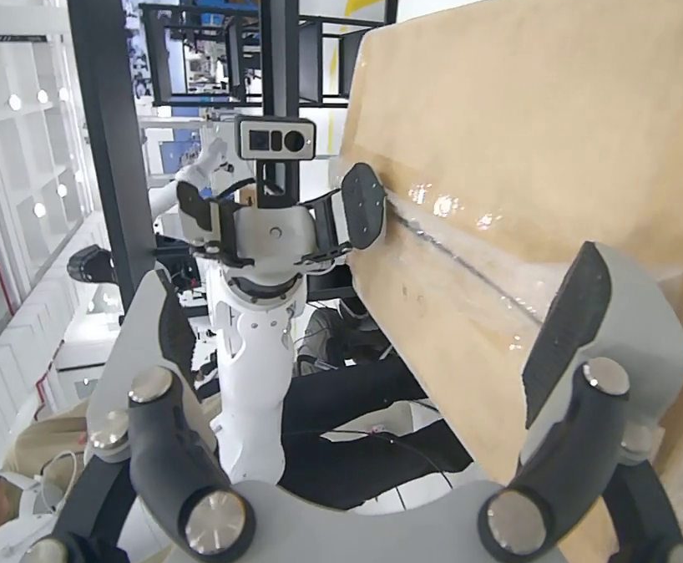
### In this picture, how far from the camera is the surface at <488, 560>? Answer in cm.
Close to 5.5 cm.

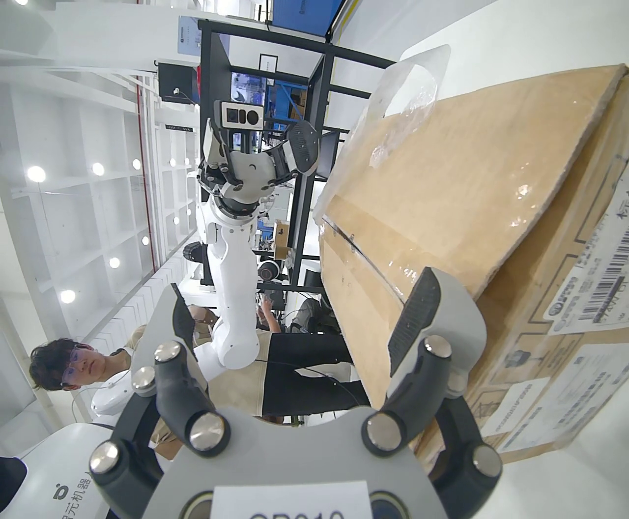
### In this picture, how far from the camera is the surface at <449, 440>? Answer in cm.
Close to 6.4 cm.

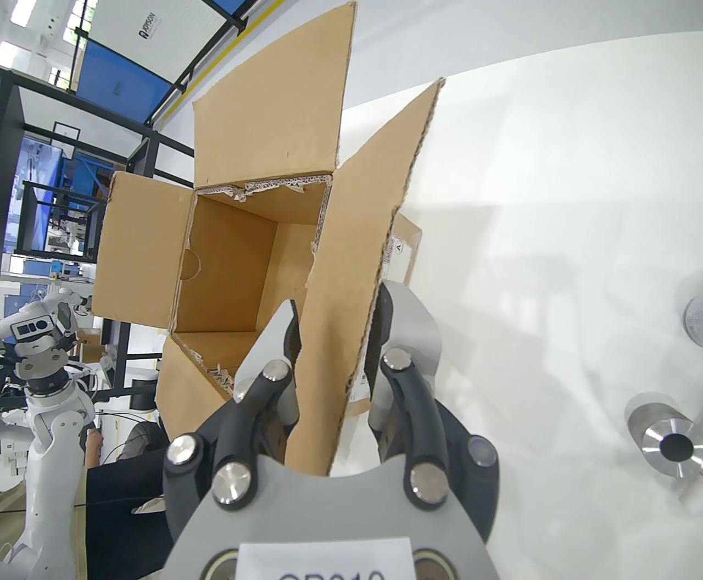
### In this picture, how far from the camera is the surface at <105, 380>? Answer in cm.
Close to 76.1 cm.

